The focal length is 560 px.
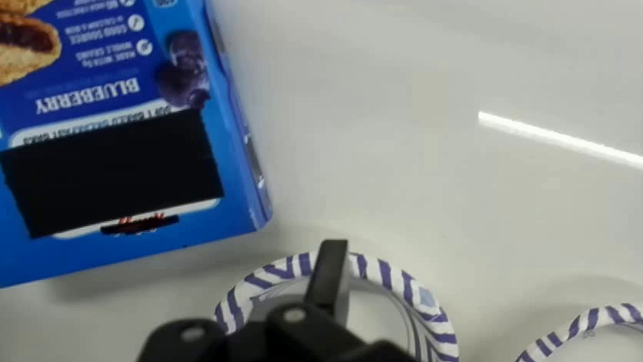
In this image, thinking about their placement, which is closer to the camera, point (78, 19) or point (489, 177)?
point (78, 19)

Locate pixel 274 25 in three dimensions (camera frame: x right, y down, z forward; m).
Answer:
(-0.024, -0.083, 0.312)

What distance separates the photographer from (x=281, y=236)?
0.34 metres

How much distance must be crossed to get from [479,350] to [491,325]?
1.9 centimetres

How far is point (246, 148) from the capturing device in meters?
0.31

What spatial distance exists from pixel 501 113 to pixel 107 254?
0.23m

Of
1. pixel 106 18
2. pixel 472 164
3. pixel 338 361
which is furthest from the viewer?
pixel 472 164

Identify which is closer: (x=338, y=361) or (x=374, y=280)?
(x=338, y=361)

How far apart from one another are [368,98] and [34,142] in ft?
0.55

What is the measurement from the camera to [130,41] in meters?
0.28

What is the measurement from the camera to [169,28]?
0.28 meters

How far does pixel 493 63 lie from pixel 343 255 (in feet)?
0.66

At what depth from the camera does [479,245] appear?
0.33 metres

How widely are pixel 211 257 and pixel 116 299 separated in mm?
64

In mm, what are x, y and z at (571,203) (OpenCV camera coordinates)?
(149, 13, 323)

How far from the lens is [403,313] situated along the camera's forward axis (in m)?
0.34

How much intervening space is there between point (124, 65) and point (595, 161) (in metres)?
0.26

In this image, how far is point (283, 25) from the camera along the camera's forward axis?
0.31 m

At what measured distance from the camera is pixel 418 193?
329 millimetres

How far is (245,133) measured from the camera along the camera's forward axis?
311 mm

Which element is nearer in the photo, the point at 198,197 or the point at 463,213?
the point at 198,197

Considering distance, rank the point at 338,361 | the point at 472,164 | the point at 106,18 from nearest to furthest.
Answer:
1. the point at 338,361
2. the point at 106,18
3. the point at 472,164

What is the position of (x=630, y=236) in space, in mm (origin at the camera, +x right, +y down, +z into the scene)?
(189, 34, 325)
